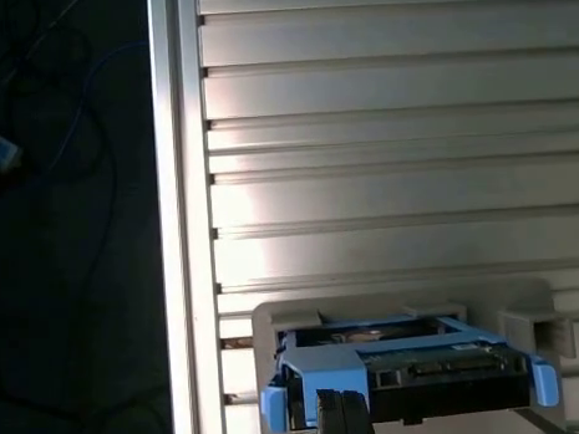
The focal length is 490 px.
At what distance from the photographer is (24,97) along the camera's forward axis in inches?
47.35

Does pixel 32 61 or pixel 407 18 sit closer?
pixel 407 18

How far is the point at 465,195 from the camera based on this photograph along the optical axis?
1.176ft

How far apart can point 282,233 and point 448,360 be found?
17.8 centimetres

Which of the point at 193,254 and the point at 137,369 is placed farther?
the point at 137,369

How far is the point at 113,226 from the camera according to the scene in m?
1.184

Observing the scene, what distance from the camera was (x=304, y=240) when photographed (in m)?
0.358

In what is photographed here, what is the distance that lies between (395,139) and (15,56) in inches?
46.17

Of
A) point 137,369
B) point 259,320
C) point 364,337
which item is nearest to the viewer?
point 364,337

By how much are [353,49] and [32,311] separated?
108.8 centimetres

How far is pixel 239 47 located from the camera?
14.45 inches

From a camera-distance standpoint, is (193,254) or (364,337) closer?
(364,337)

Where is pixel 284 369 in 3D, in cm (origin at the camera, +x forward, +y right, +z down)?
(21.2, -0.2, 6.6)

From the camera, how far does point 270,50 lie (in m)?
0.367

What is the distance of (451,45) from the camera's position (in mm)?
366

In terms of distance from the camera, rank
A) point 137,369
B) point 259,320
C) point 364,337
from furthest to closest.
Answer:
1. point 137,369
2. point 259,320
3. point 364,337

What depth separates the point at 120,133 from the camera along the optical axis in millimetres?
1198

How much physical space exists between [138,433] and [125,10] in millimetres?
1018

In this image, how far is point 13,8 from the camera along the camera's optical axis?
1.218 meters

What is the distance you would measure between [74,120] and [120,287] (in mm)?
419

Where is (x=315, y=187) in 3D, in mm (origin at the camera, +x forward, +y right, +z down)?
(360, 19, -22)

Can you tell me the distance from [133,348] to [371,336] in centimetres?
100.6

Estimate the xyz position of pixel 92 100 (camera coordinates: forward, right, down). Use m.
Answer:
(1.205, -0.474, -0.282)
